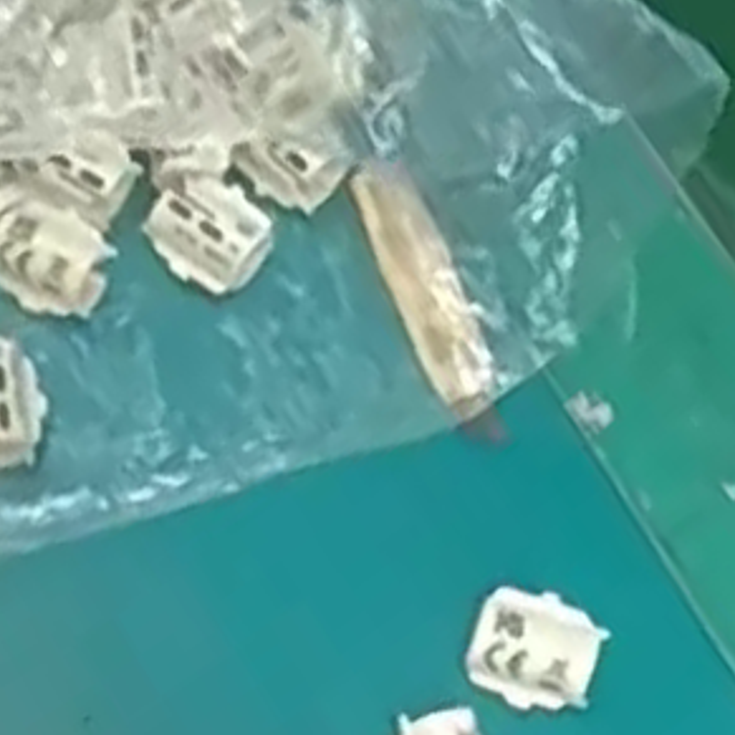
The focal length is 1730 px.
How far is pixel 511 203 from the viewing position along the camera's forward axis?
12.57 inches

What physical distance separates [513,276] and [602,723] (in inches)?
3.26

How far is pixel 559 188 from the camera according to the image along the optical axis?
12.55 inches

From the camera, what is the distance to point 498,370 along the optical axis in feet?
1.07

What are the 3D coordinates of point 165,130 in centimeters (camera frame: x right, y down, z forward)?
(-4.0, -4.6, 34.0)

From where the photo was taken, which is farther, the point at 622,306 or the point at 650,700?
the point at 622,306

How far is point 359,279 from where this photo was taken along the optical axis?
34.6cm

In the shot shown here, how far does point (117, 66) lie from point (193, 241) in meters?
0.04

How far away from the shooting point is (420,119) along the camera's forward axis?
319 millimetres

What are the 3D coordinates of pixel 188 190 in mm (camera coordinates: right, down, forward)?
(-35, -35, 342)

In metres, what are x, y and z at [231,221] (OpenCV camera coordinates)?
(-0.026, -0.028, 0.336)

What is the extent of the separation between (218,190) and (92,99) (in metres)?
0.03

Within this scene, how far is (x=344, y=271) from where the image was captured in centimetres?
34.7

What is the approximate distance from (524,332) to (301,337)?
0.146 ft

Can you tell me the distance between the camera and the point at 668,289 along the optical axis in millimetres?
354

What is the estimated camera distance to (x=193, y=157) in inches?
13.42

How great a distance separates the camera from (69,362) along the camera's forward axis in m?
0.33

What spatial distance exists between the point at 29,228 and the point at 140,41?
0.140 ft

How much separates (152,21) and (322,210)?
50 millimetres
